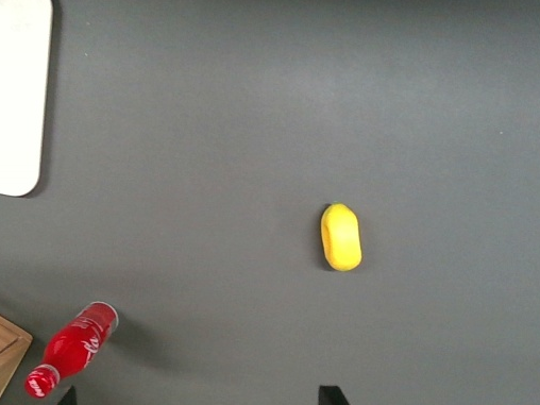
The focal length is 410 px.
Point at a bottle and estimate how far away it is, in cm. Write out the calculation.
Position in the image: (76, 343)
Endpoints: (55, 335), (85, 365)
Apparent size = sqrt((85 - 55)**2 + (365 - 335)**2) = 42 px
Physical size ~ 5.1 cm
Depth = focal length * physical size / apparent size = 410 * 5.1 / 42 = 49.8 cm
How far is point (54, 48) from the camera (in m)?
0.505
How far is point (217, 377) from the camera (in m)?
0.596
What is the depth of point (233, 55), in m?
0.497
